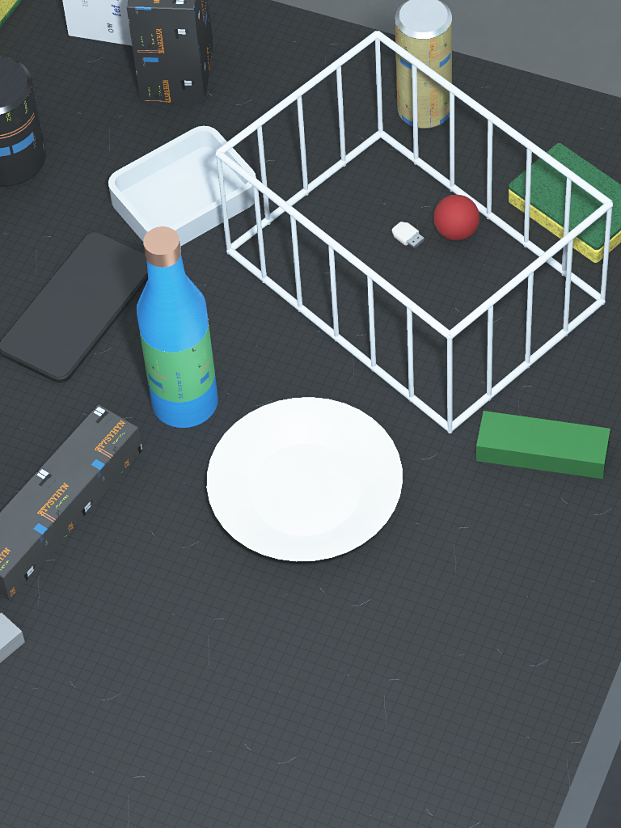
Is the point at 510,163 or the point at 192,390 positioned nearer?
the point at 192,390

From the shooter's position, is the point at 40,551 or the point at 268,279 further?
the point at 268,279

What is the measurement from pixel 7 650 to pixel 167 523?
0.18 m

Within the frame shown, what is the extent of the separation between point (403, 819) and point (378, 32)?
2.420 feet

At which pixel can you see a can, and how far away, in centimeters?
(433, 50), 245.3 centimeters

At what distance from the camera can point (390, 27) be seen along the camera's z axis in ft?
11.28

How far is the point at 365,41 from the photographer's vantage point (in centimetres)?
241.8

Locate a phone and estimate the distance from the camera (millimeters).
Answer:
(76, 307), 2432 millimeters

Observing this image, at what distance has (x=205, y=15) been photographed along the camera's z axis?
255.6 cm

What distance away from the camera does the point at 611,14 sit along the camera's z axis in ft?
11.27

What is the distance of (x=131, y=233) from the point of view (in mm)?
2490

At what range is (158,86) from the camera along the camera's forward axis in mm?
2563

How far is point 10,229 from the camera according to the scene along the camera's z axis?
2.50 meters

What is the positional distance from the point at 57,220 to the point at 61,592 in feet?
1.35

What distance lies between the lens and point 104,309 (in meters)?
2.43

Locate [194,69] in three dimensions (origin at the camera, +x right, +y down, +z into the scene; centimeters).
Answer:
(-11.2, -33.1, 253.8)

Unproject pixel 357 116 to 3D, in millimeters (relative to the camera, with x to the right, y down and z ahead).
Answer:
(46, -288, 2560)

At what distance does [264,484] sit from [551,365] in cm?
28.6
